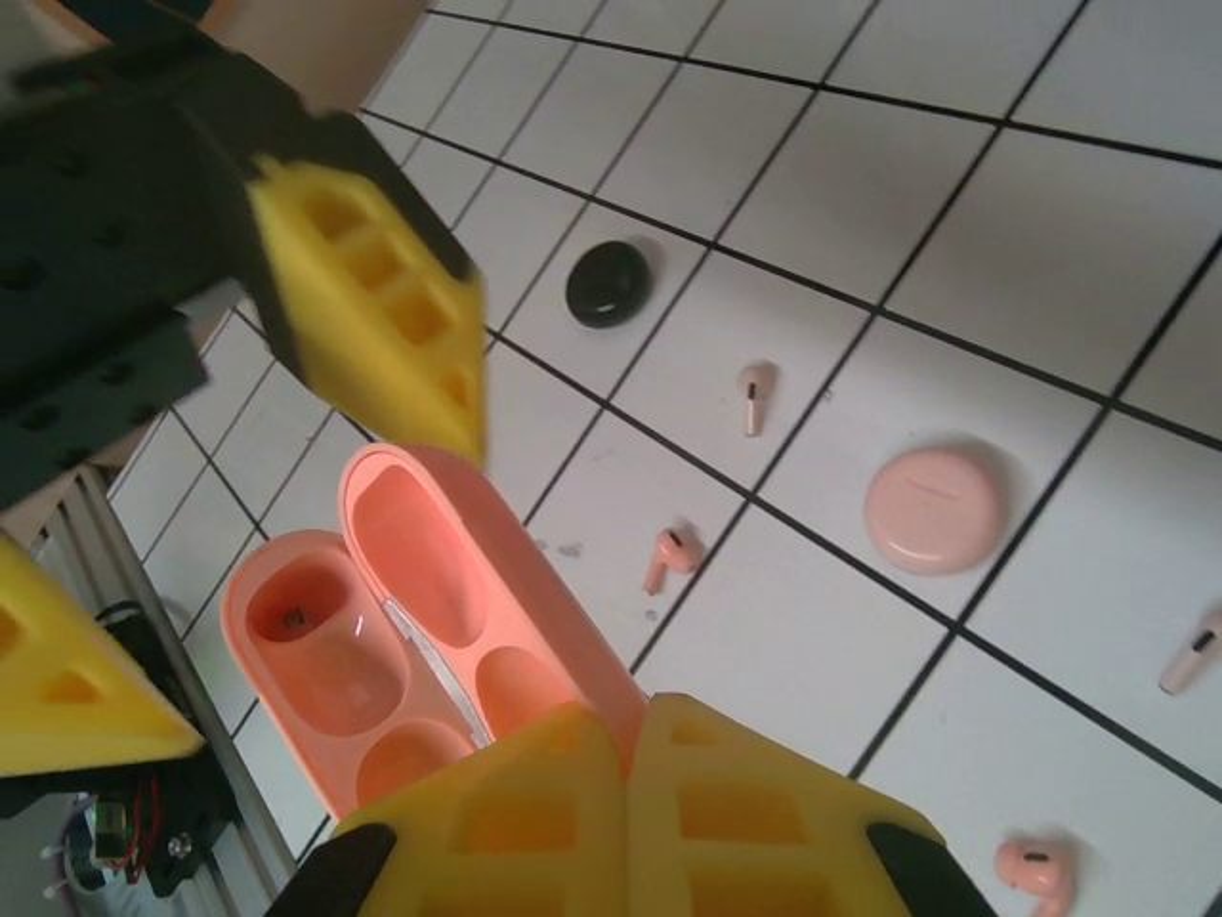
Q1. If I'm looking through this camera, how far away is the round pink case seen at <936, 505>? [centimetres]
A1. 27.6 cm from the camera.

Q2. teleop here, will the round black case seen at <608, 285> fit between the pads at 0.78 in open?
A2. No.

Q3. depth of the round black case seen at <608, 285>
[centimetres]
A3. The camera is 39.9 cm from the round black case seen at <608, 285>.

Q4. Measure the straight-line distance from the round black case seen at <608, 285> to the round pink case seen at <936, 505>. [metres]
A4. Roughly 0.205 m in a straight line.

